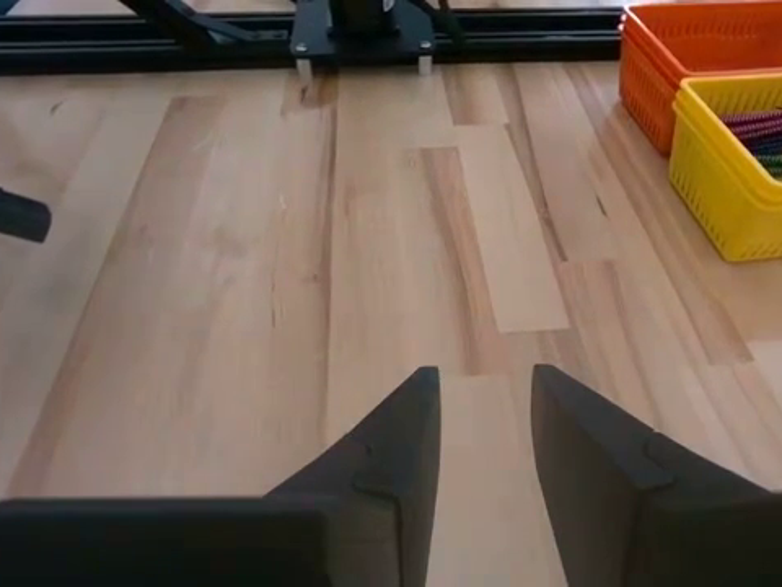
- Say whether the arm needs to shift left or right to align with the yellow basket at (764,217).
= right
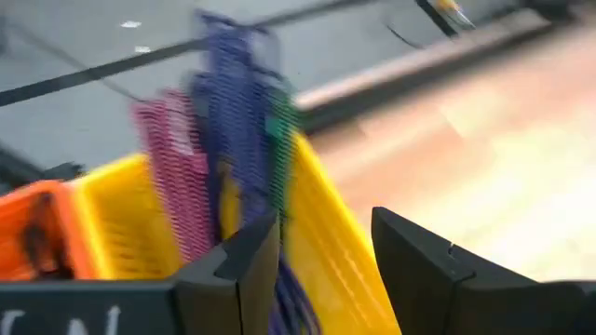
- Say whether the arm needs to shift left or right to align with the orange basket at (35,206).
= left
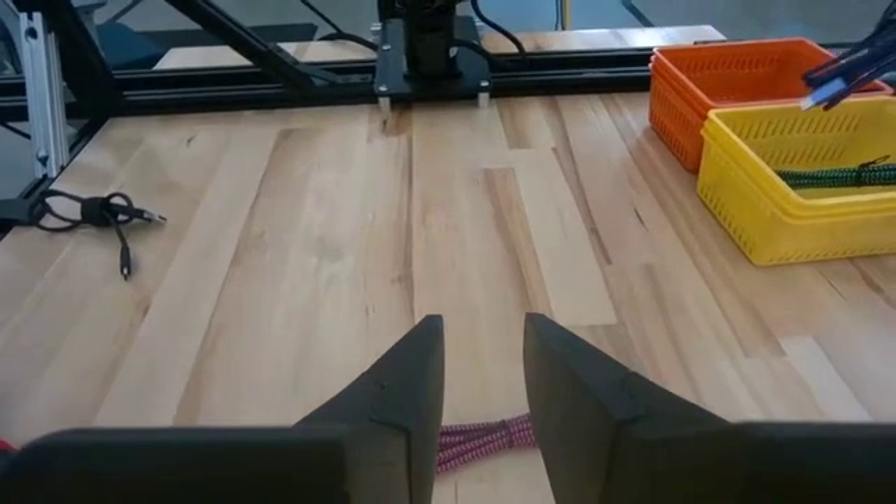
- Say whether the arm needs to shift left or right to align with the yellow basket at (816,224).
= right
